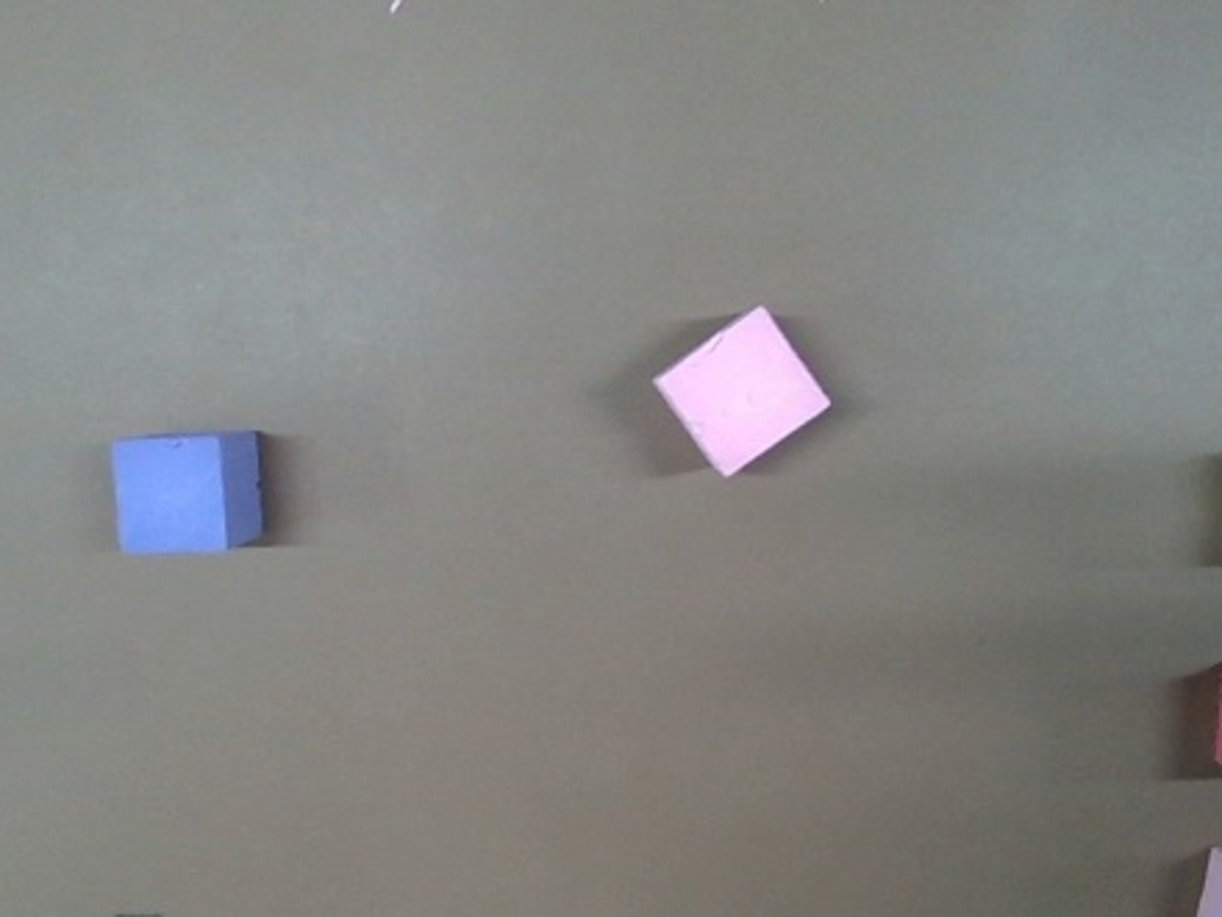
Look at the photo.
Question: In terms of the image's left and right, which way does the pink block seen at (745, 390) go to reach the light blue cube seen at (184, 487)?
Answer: Left

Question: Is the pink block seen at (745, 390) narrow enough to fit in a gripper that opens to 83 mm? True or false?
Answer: True

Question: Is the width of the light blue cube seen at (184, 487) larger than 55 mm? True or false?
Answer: True

